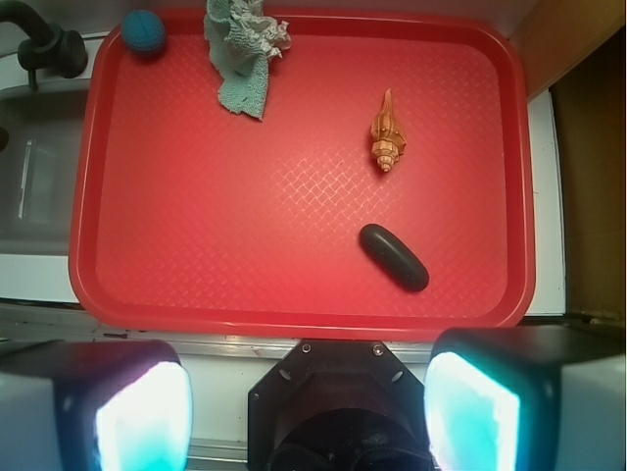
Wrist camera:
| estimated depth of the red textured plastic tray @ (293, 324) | 27.2 cm |
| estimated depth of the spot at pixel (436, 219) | 28.9 cm |
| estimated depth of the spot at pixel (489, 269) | 28.5 cm |
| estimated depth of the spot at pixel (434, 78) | 30.0 cm |
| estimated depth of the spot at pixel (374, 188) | 29.2 cm |
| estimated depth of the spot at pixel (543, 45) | 25.7 cm |
